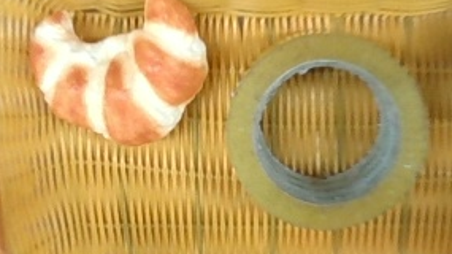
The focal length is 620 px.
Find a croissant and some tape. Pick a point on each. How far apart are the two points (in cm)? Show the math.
Croissant: at (126, 86), depth ≈ 33.7 cm
Tape: at (340, 200), depth ≈ 35.4 cm
Gap in the image plane ≈ 13.6 cm
Depth gap = 35.4 - 33.7 = 1.7 cm
Distance = sqrt(gap in the image plane^2 + depth gap^2) = sqrt(13.6^2 + 1.7^2) = 13.7 cm
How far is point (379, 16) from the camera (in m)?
0.38
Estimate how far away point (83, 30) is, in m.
0.38
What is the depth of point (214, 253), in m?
0.41
